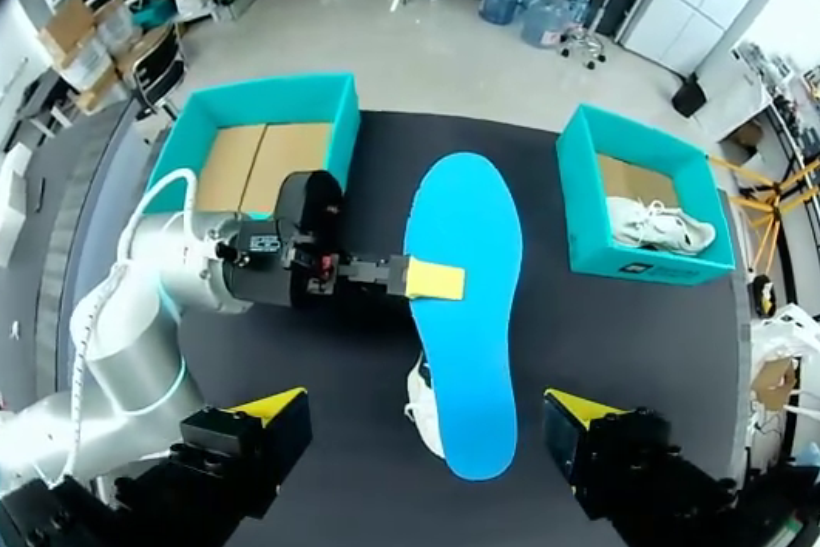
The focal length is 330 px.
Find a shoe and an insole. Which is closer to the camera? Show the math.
Shoe: at (641, 224), depth ≈ 49.8 cm
Insole: at (462, 224), depth ≈ 23.7 cm
Compare the depths: 23.7 < 49.8
Closer: insole
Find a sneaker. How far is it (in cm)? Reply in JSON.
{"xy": [422, 410], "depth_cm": 43.7}
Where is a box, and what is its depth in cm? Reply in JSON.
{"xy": [610, 155], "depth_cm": 62.6}
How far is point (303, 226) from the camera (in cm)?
22.2
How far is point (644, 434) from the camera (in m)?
0.061
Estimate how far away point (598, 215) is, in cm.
46.3
